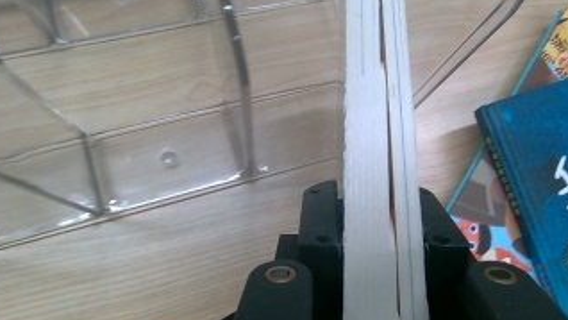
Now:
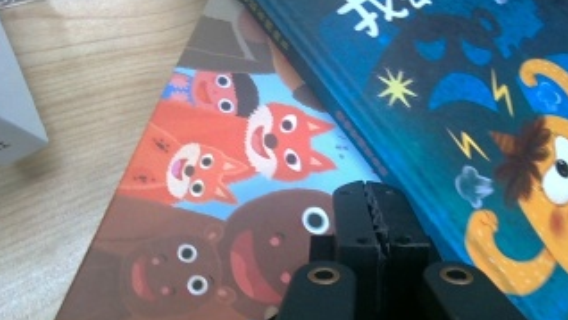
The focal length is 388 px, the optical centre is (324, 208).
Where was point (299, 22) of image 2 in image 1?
[531, 198]
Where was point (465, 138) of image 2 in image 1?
out of view
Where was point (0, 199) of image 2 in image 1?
hidden
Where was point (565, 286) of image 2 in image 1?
out of view
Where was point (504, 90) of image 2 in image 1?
out of view
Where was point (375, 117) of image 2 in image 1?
[563, 274]
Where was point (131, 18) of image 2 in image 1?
[418, 157]
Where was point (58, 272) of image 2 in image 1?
hidden
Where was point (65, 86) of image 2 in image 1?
hidden
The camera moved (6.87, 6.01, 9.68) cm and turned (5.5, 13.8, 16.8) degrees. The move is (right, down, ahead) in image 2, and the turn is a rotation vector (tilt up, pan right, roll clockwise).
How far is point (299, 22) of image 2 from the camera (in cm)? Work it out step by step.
In image 1: (531, 198)
Lens distortion: small
With the camera's turn undone = (531, 198) rotated by (-5.5, -13.8, -16.8) degrees = (418, 193)
Disparity in y = 193 - 22 = 171 px
Pixels from centre = 193 - 208 = -15 px
Depth = (focal length × move down - pixels from centre × move ahead) / disparity = (388 × 6.01 - (-15) × 9.68) / 171 = (2331.88 - (-145.2)) / 171 = 2477.08 / 171 = 14.5 cm
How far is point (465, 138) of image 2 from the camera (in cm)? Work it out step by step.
In image 1: out of view, so can't triangulate
Estimated depth ≈ 15.3 cm
